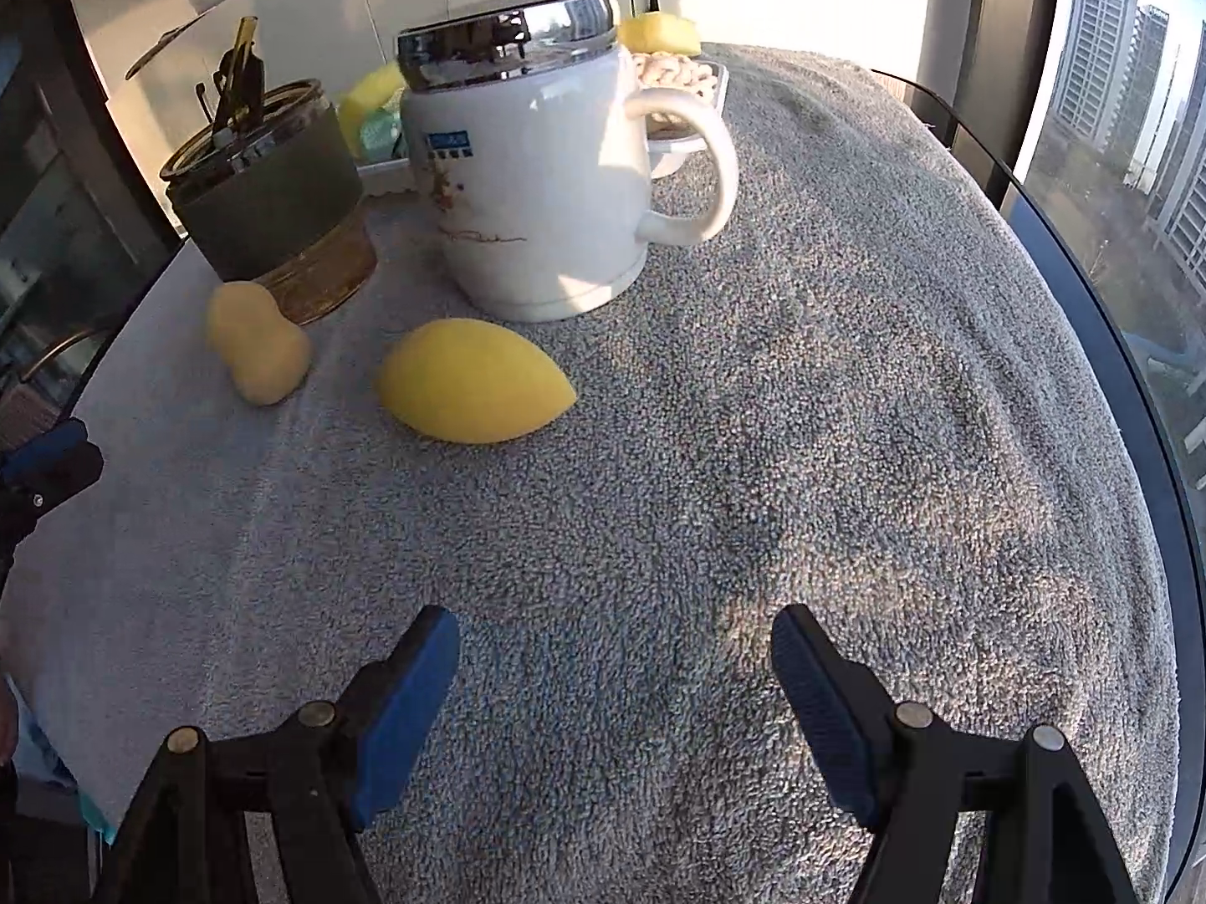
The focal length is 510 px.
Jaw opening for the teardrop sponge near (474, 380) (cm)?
4 centimeters
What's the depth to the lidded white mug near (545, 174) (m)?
0.14 meters
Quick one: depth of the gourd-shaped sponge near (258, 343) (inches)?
7 inches
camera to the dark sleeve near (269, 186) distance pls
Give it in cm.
15 centimeters
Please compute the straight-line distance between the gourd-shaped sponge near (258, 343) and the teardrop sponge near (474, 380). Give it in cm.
11 centimeters
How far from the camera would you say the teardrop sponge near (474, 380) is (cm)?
14 centimeters
